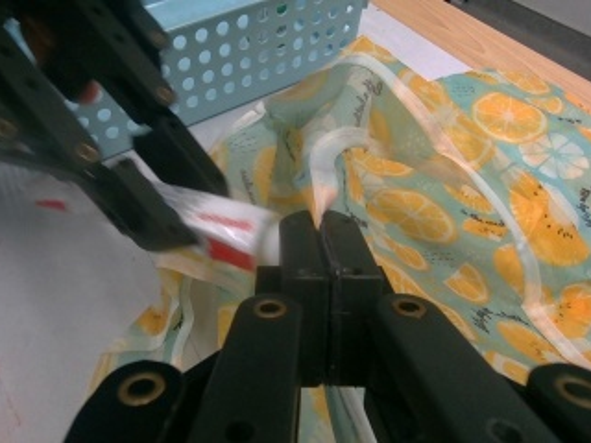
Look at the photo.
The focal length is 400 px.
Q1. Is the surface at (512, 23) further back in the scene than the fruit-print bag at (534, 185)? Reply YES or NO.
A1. YES

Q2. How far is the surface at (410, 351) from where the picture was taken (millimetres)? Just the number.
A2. 63

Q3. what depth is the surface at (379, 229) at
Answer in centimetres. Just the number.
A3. 24.2

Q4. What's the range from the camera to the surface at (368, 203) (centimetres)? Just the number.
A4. 24.7

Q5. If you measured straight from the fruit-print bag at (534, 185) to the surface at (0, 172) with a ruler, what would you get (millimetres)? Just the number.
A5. 359

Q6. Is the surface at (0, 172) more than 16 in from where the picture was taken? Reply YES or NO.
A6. NO

